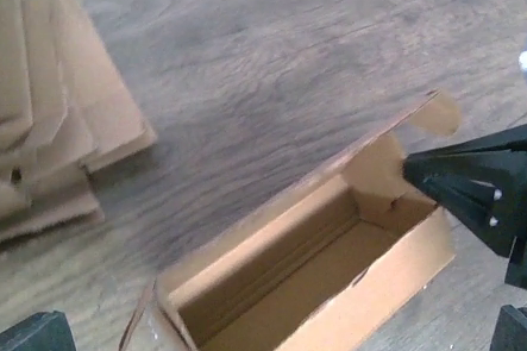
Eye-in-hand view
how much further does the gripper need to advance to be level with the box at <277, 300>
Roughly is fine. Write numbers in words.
Twenty centimetres
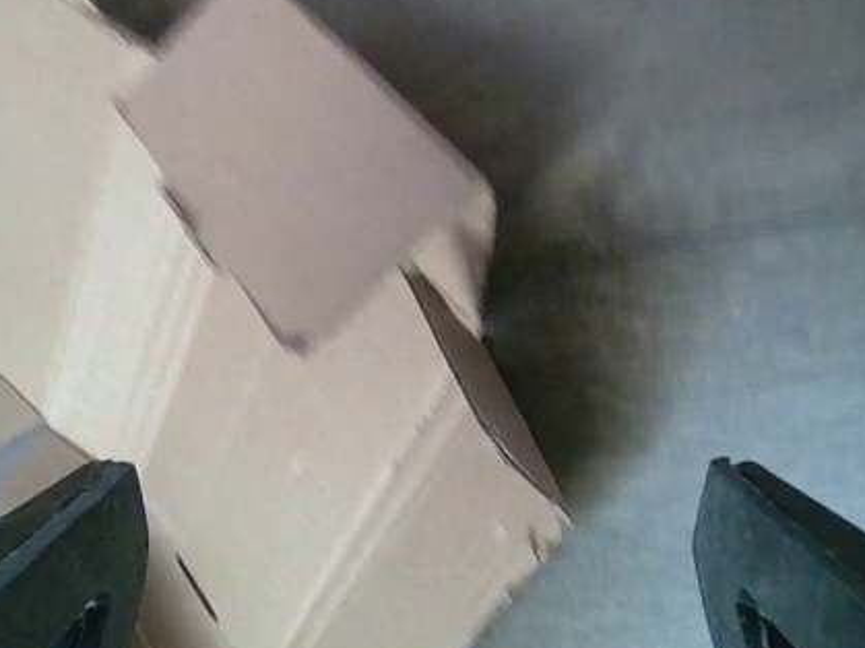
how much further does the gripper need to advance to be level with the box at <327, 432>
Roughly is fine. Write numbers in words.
Twelve centimetres
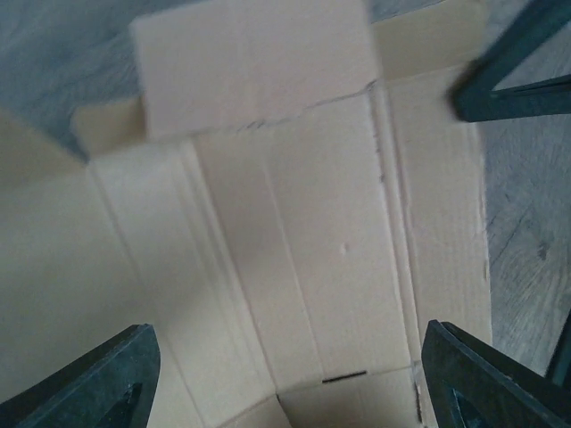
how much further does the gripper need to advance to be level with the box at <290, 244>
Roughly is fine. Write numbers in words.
Nine centimetres
